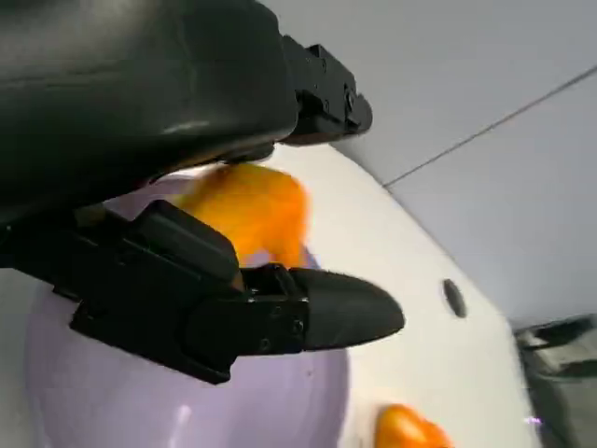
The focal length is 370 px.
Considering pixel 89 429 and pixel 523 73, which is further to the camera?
pixel 523 73

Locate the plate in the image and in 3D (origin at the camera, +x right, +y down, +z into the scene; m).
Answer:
(279, 401), at (-0.015, 0.111, 0.230)

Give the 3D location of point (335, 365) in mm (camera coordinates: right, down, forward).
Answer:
(23, 100, 260)

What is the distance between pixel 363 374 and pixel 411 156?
11.28 inches

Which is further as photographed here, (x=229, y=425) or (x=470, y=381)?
(x=470, y=381)

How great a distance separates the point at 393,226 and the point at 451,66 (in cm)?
19.0

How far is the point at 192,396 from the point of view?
7.76 inches

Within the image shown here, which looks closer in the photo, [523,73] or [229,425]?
[229,425]

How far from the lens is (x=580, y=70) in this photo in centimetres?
35.9

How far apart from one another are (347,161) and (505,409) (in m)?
0.354

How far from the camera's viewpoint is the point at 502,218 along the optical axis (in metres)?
0.493

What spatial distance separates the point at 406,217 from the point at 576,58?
243 mm

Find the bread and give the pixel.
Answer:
(247, 211)

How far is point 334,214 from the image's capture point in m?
0.381

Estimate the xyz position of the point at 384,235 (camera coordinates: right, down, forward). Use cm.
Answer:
(9.5, 1.2, 43.0)

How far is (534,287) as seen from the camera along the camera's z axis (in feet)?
1.784

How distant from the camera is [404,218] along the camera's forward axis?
48.7 cm

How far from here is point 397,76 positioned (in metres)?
0.412

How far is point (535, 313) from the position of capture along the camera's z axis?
1.872 ft
